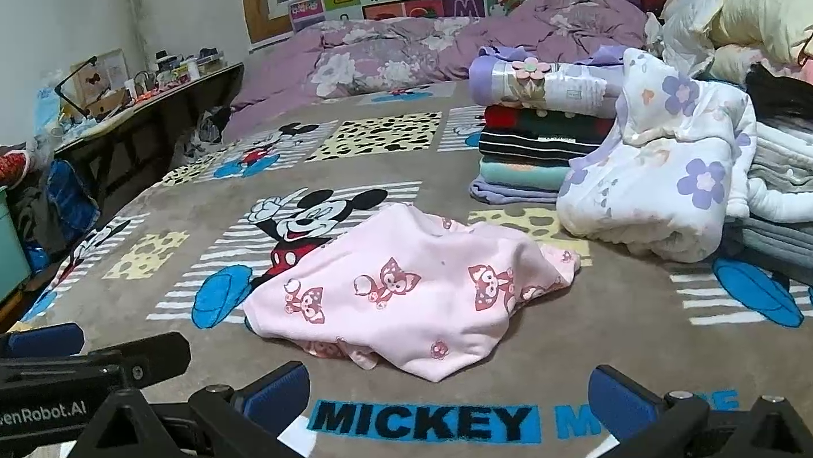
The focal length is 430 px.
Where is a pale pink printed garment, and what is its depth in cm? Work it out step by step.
Pixel: (421, 290)
Endpoints: (393, 364), (427, 214)
Size in the image = √((427 − 393)² + (364 − 214)²) = 154 px
Real size ≈ 12.9 cm
Distance from the camera = focal length × real size ÷ size in the image = 430 × 12.9 ÷ 154 = 36.0 cm
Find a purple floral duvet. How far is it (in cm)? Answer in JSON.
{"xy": [335, 58], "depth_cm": 140.2}
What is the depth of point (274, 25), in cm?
162.5
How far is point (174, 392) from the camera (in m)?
0.320
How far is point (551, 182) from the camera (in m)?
0.529
